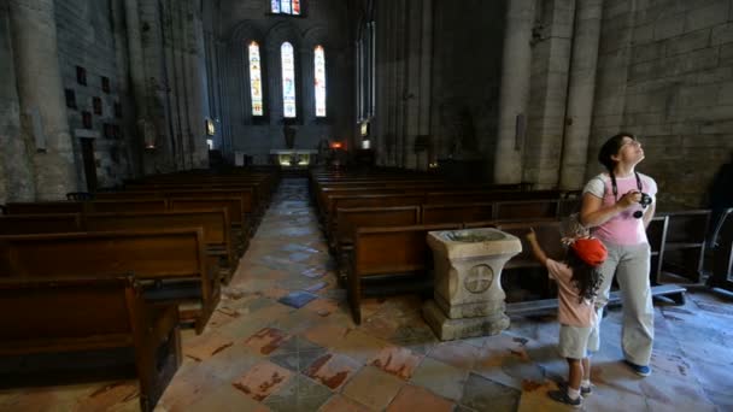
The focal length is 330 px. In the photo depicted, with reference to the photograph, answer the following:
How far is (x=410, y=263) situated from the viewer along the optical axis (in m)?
3.37

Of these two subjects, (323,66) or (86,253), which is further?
(323,66)

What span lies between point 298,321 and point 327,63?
24.3m

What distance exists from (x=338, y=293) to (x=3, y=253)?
3044 mm

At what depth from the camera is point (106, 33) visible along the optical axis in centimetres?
1036

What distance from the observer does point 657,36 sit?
5848 millimetres

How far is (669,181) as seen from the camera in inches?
228

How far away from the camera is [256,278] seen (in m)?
4.32

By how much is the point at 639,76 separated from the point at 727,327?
199 inches

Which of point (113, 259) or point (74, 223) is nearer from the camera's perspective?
point (113, 259)

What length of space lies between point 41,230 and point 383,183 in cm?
560

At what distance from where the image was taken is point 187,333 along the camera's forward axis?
301cm

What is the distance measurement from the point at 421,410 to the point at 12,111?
8.80m

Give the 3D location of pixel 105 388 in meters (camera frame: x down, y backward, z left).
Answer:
(1.26, -2.26, 1.81)

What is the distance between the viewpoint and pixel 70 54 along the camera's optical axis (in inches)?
335

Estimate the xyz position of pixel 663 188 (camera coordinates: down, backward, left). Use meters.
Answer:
(-0.32, -5.89, -5.36)

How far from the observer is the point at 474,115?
11.5 metres

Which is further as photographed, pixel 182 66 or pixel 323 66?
pixel 323 66

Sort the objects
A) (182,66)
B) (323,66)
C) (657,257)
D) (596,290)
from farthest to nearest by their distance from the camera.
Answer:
1. (323,66)
2. (182,66)
3. (657,257)
4. (596,290)

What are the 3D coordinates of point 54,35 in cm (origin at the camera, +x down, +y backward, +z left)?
(-339, -649, 619)

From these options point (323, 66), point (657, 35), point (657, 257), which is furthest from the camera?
point (323, 66)

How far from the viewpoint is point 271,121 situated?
24062 millimetres

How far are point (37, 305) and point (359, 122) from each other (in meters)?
21.8
